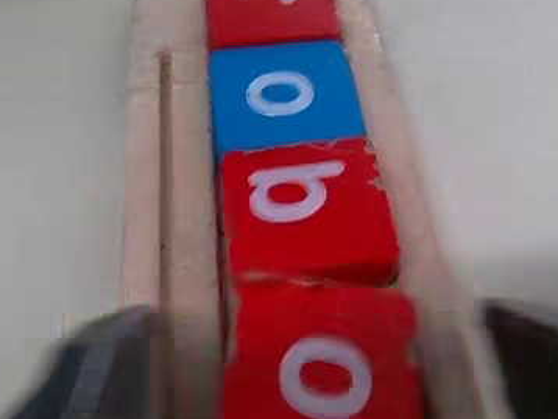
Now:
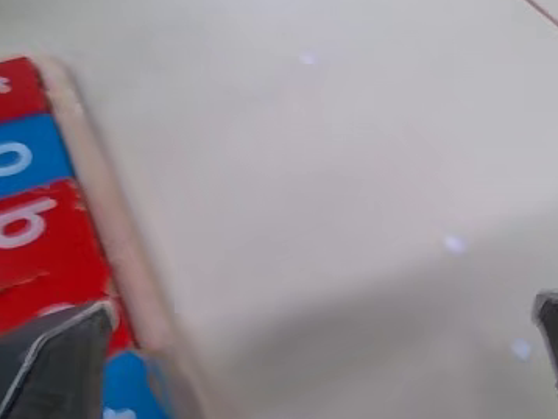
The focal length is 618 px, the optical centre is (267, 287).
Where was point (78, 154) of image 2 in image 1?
[371, 105]
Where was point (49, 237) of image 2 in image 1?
[329, 217]
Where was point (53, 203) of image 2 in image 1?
[339, 169]
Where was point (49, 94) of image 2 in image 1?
[341, 15]
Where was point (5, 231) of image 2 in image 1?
[271, 194]
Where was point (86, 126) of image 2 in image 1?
[383, 68]
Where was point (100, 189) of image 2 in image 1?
[396, 159]
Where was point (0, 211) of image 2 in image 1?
[267, 164]
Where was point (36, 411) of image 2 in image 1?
on the gripper
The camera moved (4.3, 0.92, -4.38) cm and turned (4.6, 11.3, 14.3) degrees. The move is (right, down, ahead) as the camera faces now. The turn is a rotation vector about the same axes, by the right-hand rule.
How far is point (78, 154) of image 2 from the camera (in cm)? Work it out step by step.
In image 1: (371, 105)
Lens distortion: small
Corrected for the turn = (371, 105) rotated by (-4.6, -11.3, -14.3) degrees = (208, 154)
Disparity in x = 208 − 78 = 130 px
Pixels from centre = 208 − 267 = -59 px
Depth = (focal length × move right − pixels from centre × move ahead) / disparity = (618 × 4.3 − (-59) × (-4.38)) / 130 = (2657.4 − 258.42) / 130 = 2398.98 / 130 = 18.5 cm
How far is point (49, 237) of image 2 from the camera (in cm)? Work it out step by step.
In image 1: (329, 217)
Lens distortion: small
Corrected for the turn = (329, 217) rotated by (-4.6, -11.3, -14.3) degrees = (195, 269)
Disparity in x = 195 − 49 = 146 px
Pixels from centre = 195 − 267 = -72 px
Depth = (focal length × move right − pixels from centre × move ahead) / disparity = (618 × 4.3 − (-72) × (-4.38)) / 146 = (2657.4 − 315.36) / 146 = 2342.04 / 146 = 16.0 cm
